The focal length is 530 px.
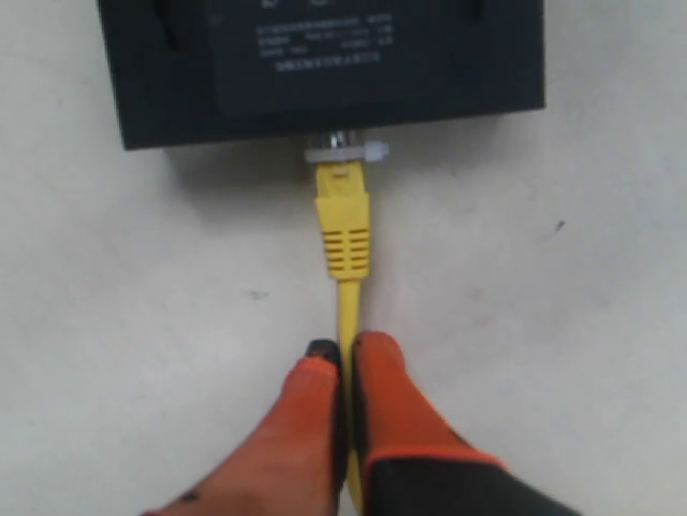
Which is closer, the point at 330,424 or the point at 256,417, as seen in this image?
the point at 330,424

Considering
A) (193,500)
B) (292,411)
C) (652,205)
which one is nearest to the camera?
(193,500)

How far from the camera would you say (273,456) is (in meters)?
0.073

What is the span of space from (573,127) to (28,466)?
0.579 ft

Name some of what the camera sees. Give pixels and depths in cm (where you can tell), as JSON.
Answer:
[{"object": "box", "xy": [323, 65], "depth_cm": 10.3}, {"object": "yellow ethernet cable", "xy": [349, 312]}]

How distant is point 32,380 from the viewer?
0.485 ft

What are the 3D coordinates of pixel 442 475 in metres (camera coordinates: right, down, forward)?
(0.012, 0.029, 0.066)

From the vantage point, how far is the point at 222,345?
0.146 meters

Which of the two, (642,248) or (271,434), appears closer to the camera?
(271,434)

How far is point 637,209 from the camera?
0.460ft

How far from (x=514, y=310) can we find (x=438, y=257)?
0.084 ft

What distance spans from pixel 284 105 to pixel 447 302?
0.071 meters

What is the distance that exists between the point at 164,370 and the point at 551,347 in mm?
107

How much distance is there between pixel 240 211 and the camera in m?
0.140

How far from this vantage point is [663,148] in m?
0.137

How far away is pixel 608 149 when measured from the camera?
0.450ft

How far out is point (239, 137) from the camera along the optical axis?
10.5cm

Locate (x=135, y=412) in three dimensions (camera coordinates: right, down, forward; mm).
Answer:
(-58, 49, 150)
